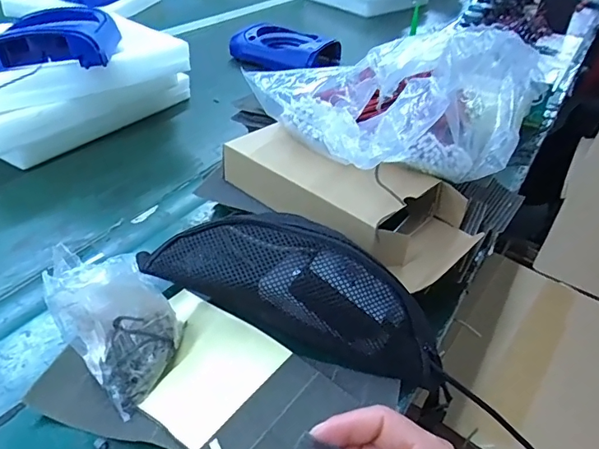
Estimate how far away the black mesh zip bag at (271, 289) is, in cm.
45.7
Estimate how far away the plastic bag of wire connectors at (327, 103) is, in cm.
55.9
